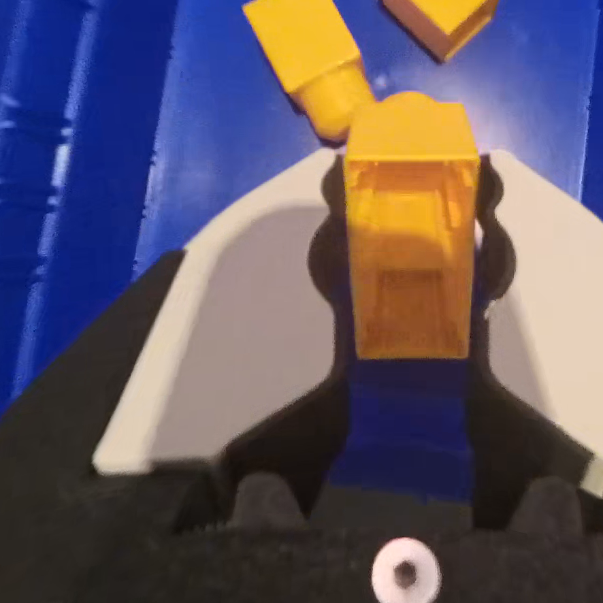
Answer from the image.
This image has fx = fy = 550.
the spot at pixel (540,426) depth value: 7 cm
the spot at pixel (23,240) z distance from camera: 19 cm
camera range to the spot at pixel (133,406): 8 cm
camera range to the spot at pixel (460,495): 18 cm
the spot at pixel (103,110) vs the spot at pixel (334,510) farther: The spot at pixel (334,510)
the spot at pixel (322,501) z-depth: 25 cm
